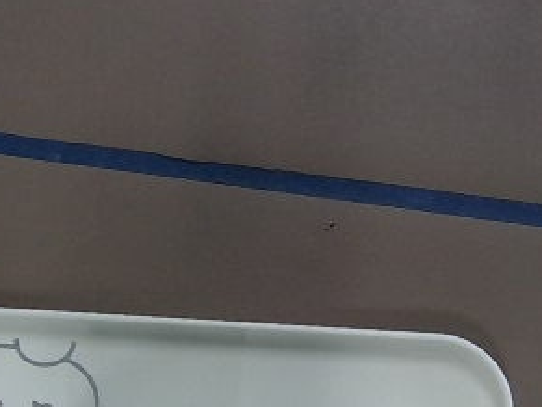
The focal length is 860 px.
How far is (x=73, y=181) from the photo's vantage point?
0.399 metres

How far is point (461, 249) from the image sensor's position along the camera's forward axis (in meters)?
0.376

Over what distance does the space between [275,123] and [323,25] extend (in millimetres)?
50

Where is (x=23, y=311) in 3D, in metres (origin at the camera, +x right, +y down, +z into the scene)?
(-0.110, 0.048, 0.381)

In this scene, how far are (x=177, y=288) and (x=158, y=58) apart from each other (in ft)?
0.347

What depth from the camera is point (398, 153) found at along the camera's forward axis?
1.265ft

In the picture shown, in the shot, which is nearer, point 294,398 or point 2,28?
point 294,398

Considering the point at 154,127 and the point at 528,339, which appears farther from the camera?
the point at 154,127

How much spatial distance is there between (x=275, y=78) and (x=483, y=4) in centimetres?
9.8

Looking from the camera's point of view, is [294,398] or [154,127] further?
[154,127]

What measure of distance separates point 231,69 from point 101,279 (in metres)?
0.112

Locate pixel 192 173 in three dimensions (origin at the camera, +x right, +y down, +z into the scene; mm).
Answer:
(-36, -13, 394)

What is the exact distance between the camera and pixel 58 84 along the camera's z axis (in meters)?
0.407

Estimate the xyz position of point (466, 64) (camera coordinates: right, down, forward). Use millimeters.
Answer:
(87, -62, 388)

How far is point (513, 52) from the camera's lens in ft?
1.267

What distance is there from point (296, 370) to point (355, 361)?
27 mm

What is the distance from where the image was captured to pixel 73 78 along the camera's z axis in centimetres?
40.6

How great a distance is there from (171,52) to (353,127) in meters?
0.090

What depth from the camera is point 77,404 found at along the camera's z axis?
1.259 feet

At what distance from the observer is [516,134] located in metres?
0.381

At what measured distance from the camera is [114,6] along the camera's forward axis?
40.9cm
